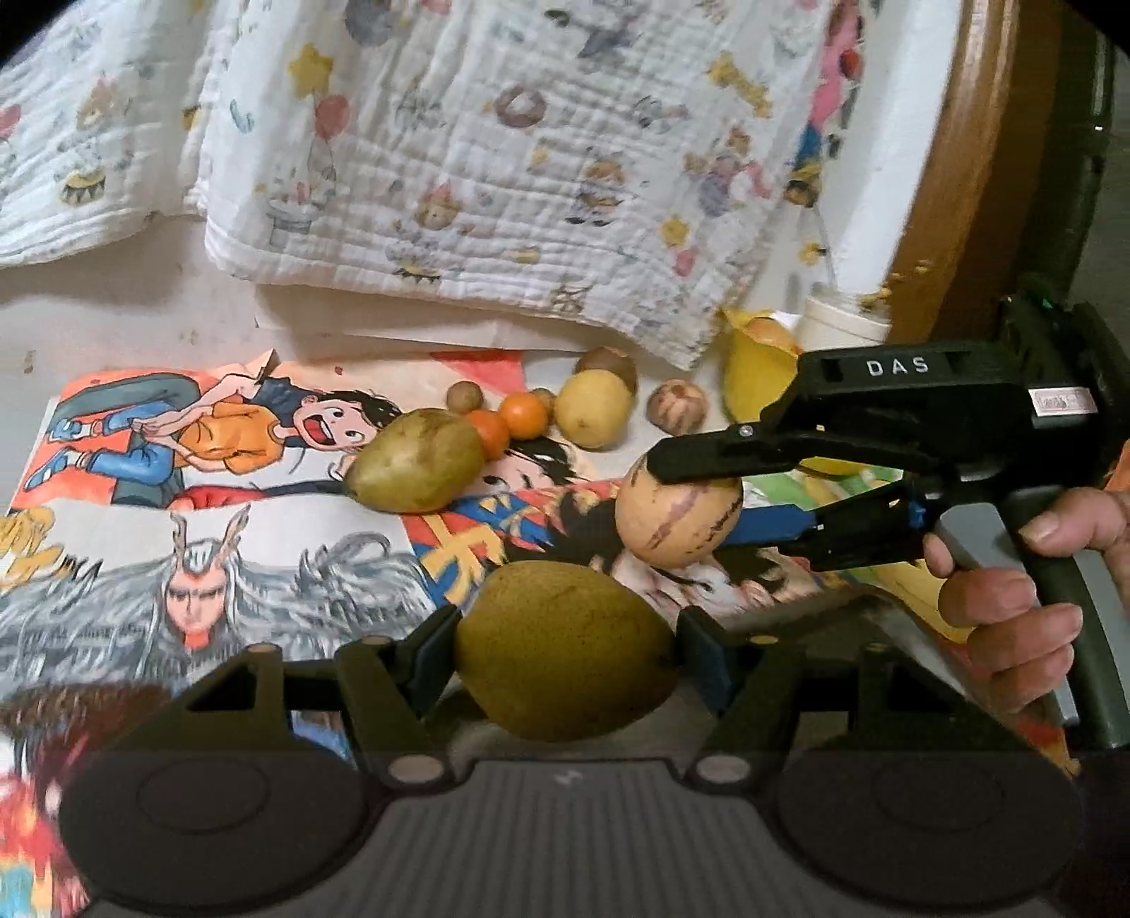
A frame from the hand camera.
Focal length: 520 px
What does the brown fruit at (x=676, y=406) measure across in centimeters? Use a full sentence. Side to side, the width of the brown fruit at (x=676, y=406) is about 4.9 centimetres.
Depth to the brown fruit at (x=676, y=406), please. Use centimeters. Use a full sentence. In this image, the depth of the brown fruit at (x=676, y=406) is roughly 42.3 centimetres.
Depth estimate for the yellow bowl at (x=763, y=361), please. Use centimeters. Use a full sentence. The yellow bowl at (x=763, y=361) is at a depth of 41.4 centimetres.
